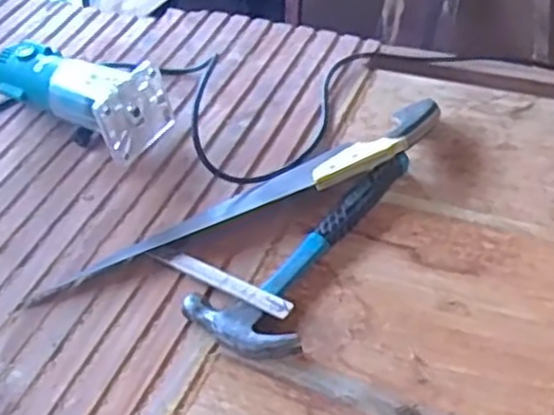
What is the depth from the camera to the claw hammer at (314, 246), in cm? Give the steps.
Edges: (184, 314), (409, 161)
True span across the view: about 25.2 cm
Apparent span = sqrt((409 - 184)^2 + (314 - 161)^2) = 272 px
Focal length: about 750 px
Distance from the camera = focal length * true span / apparent span = 750 * 25.2 / 272 = 69.5 cm
